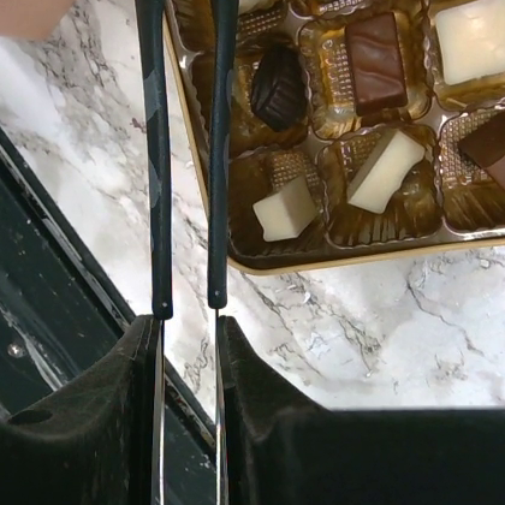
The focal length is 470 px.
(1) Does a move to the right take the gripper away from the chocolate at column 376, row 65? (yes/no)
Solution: No.
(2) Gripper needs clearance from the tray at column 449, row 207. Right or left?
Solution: left
